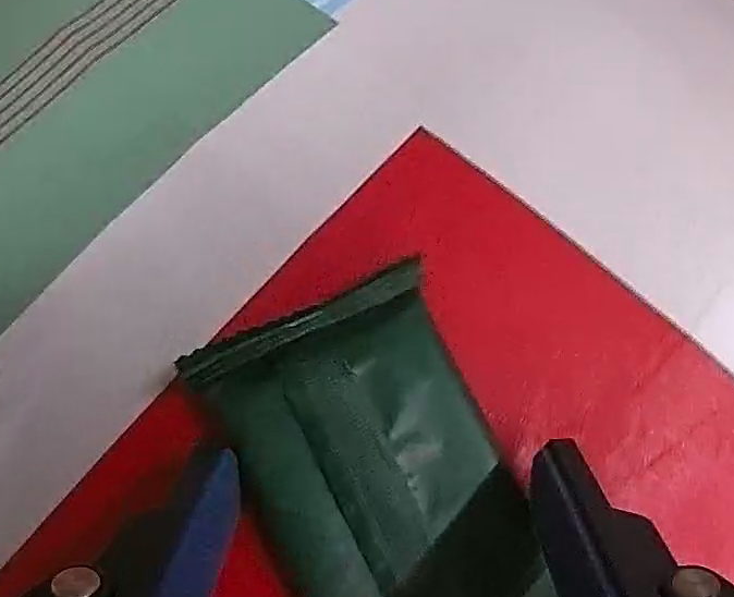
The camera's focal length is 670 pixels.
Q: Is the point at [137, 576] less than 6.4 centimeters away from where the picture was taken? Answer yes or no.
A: No.
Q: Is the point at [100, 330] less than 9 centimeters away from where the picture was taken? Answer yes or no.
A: No.
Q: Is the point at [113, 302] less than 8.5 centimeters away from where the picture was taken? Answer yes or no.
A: No.
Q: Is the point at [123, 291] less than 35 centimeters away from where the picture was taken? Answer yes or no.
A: Yes.
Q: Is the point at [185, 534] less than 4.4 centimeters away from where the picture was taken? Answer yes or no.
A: No.
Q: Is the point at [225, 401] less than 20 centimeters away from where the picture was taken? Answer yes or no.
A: Yes.
